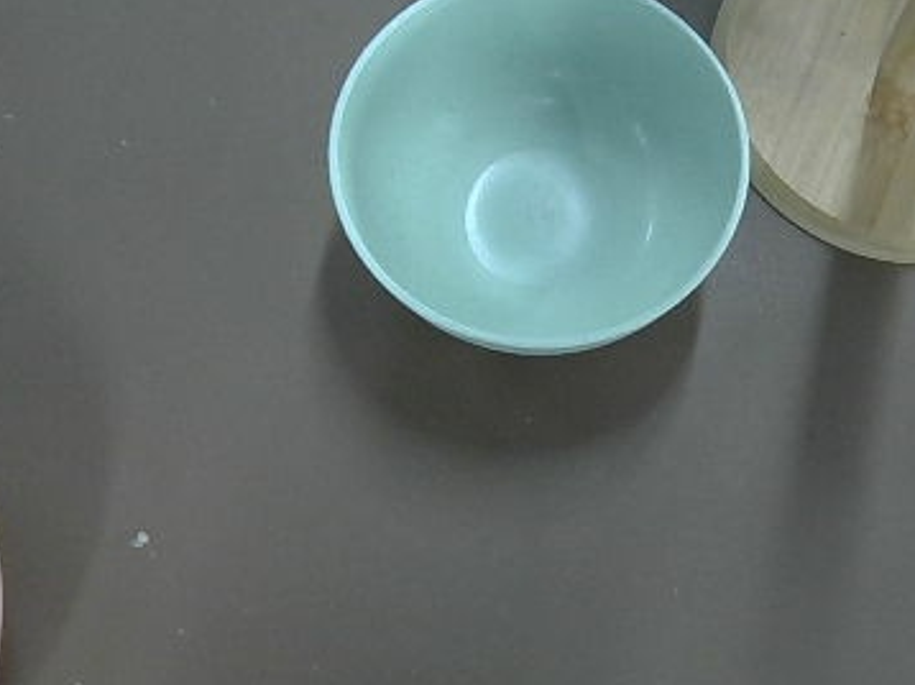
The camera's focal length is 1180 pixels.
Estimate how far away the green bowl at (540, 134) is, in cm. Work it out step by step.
Actual size: about 13.3 cm
Edge pixels: (397, 16), (681, 300)
Size in pixels = sqrt((681 - 397)^2 + (300 - 16)^2) = 402 px
Distance from the camera = focal length * actual size / size in pixels = 1180 * 13.3 / 402 = 39.0 cm
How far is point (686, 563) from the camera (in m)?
0.399
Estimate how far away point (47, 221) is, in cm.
42.3
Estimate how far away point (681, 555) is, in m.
0.399
